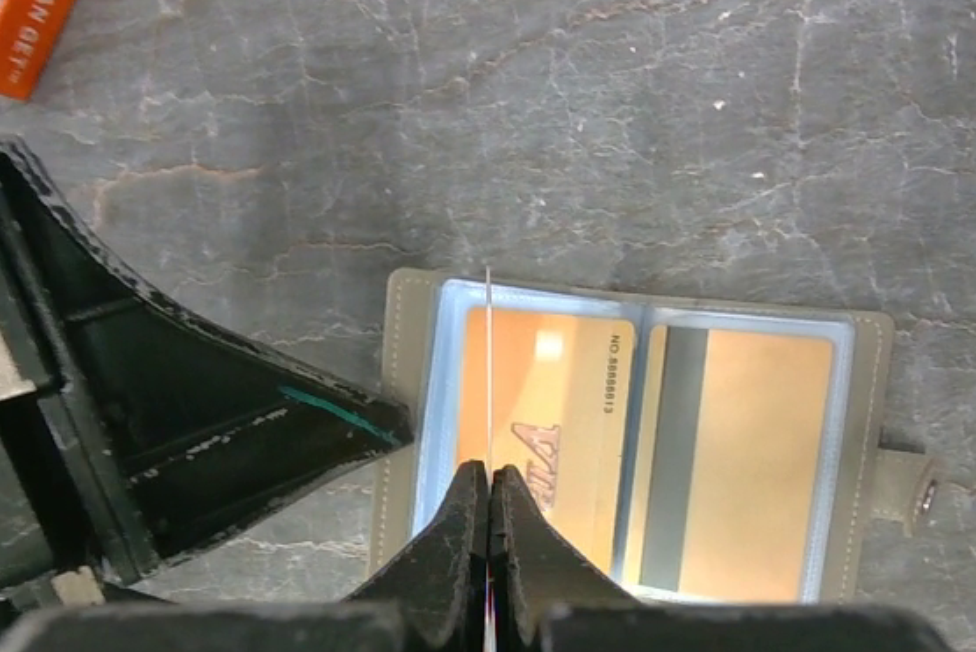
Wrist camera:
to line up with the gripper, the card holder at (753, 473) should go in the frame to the left.
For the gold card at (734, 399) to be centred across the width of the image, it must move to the left.
